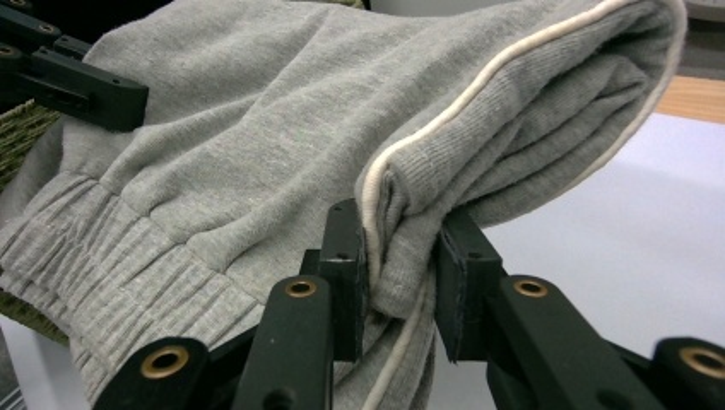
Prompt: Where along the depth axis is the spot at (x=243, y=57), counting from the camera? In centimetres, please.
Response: 16.1 cm

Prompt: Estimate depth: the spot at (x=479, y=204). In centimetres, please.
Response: 10.1 cm

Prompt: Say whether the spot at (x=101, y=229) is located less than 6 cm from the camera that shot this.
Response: No

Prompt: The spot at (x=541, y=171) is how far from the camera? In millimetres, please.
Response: 100 mm

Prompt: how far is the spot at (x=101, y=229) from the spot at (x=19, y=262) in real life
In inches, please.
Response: 1.3 in

